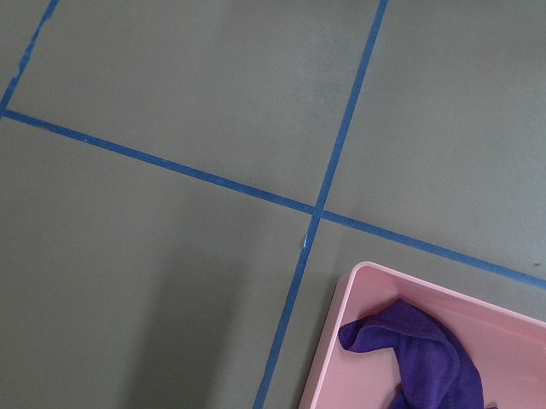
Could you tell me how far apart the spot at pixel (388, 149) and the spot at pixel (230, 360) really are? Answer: 302 mm
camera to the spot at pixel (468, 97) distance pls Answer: 489 mm
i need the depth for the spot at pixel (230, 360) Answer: 427 mm
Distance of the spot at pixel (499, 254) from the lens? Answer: 454 mm
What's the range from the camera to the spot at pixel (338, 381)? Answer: 423 mm
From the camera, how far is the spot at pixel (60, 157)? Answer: 464 mm
